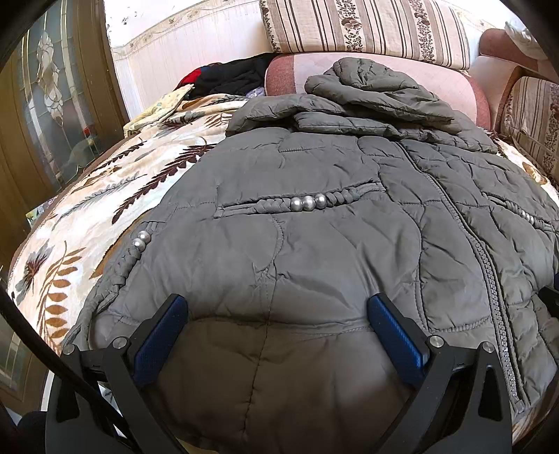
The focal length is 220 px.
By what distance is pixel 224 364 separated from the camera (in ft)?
0.267

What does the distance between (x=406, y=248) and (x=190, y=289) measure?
132 mm

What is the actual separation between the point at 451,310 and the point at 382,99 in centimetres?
28.7

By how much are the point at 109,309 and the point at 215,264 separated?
3.32 inches

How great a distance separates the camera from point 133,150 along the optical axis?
0.518m

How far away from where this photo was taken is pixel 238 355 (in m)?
0.085

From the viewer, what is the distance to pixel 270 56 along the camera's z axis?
64.5cm

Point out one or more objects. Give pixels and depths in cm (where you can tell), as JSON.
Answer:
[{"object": "glass door", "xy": [52, 104]}, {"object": "leaf-patterned cover", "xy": [104, 196], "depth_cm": 30.4}, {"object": "large grey quilted jacket", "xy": [314, 244], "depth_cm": 13.2}]

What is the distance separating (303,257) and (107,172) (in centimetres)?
56.1

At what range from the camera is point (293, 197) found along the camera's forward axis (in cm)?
17.1

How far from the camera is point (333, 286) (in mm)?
106

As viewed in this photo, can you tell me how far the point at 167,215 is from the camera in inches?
6.78

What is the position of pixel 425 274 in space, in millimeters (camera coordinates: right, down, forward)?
(84, 24, 100)

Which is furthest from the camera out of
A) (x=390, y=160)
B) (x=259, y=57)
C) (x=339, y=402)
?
(x=259, y=57)

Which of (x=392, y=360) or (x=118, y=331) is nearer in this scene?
(x=392, y=360)

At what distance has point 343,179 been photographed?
182 mm

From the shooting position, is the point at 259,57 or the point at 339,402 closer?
the point at 339,402

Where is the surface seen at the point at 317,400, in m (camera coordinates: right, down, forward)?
(0.015, 0.066, 0.065)
